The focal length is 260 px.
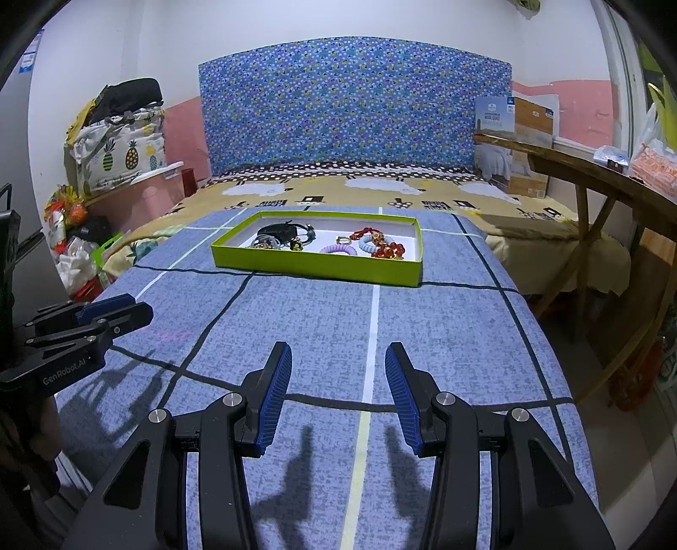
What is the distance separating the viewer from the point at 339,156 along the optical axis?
4.608ft

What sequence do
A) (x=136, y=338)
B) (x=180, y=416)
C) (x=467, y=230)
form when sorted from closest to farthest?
1. (x=180, y=416)
2. (x=136, y=338)
3. (x=467, y=230)

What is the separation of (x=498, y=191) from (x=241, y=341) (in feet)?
4.302

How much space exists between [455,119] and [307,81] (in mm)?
885

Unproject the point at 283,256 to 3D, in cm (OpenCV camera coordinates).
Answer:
(-6.4, -3.3, 30.6)

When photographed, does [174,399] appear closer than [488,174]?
Yes

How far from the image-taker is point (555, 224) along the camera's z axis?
0.653m

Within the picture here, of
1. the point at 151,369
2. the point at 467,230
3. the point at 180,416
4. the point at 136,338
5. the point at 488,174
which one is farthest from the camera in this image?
the point at 488,174

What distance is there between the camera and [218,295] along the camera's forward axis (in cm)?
28.8

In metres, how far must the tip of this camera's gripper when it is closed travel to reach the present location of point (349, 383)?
0.069

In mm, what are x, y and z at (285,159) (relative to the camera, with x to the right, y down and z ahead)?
(-306, -746, 1422)

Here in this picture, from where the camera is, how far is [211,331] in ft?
0.764

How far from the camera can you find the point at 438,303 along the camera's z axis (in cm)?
26.2

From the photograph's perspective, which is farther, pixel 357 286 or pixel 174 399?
pixel 357 286

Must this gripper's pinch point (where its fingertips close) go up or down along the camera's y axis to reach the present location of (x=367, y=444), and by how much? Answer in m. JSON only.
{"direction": "down", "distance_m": 0.065}

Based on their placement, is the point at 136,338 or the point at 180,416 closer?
the point at 180,416

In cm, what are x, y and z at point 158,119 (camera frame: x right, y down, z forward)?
(-87.0, -80.4, 85.8)

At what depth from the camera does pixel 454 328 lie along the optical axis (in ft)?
0.748

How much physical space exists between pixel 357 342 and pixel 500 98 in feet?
4.634

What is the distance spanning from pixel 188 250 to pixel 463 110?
1.590 meters

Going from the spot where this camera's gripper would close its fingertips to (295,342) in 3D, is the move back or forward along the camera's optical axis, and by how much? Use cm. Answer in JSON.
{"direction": "forward", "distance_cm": 9.5}

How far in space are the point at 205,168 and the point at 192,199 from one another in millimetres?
587

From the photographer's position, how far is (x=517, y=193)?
1022 mm

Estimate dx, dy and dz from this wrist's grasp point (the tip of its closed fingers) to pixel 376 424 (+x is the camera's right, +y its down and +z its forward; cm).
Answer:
(2.5, 5.7, 2.6)

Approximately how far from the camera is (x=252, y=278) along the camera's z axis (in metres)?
0.311

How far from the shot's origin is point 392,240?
1.232 ft

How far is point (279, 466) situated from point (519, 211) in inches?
42.15
